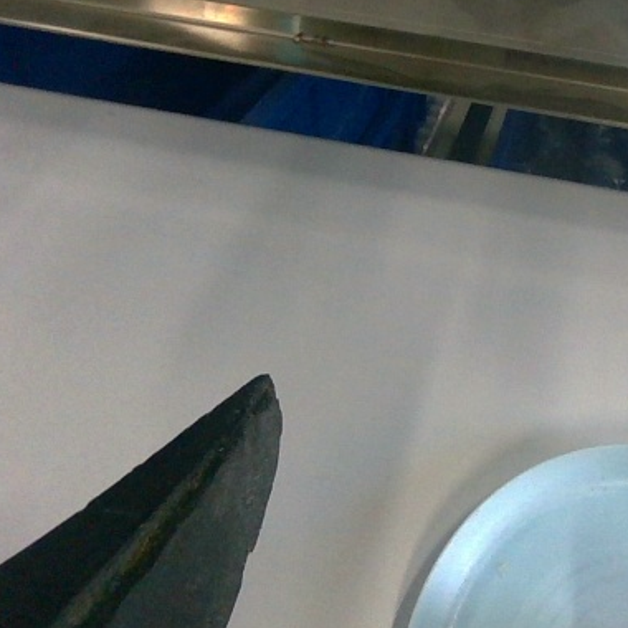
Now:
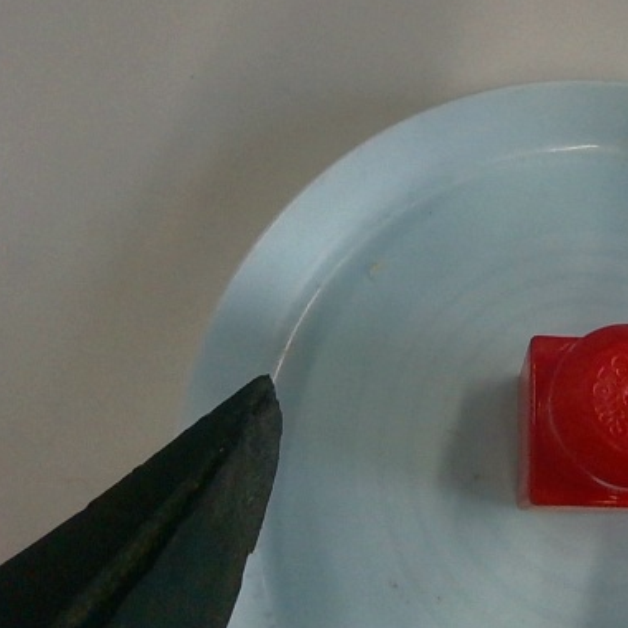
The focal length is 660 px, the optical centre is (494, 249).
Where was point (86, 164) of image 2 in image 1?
[311, 484]
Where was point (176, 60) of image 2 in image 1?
[363, 406]
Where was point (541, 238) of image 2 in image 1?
[606, 547]
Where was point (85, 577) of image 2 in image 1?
on the gripper
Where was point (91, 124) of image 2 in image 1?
[313, 454]
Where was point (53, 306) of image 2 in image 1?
[298, 589]
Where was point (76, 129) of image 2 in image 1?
[303, 457]
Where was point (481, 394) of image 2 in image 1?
out of view
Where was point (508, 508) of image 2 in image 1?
out of view
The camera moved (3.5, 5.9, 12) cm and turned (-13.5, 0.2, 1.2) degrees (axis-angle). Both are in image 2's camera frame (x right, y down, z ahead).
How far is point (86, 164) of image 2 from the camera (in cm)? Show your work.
Same point in image 1: (311, 484)
Lens distortion: small
Corrected for the turn = (311, 484) rotated by (13.5, -0.2, -1.2) degrees = (321, 323)
Shift in x = 321 − 86 = 235 px
Pixels from centre = 321 − 494 = -173 px
Depth = (focal length × move right − pixels from centre × move ahead) ÷ shift = (660 × 3.5 − (-173) × 12) ÷ 235 = (2310 − (-2076)) ÷ 235 = 4386 ÷ 235 = 18.7 cm
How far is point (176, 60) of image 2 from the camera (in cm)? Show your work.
Same point in image 1: (363, 406)
Lens distortion: small
Corrected for the turn = (363, 406) rotated by (13.5, -0.2, -1.2) degrees = (366, 250)
Shift in x = 366 − 176 = 190 px
Pixels from centre = 366 − 494 = -128 px
Depth = (focal length × move right − pixels from centre × move ahead) ÷ shift = (660 × 3.5 − (-128) × 12) ÷ 190 = (2310 − (-1536)) ÷ 190 = 3846 ÷ 190 = 20.2 cm
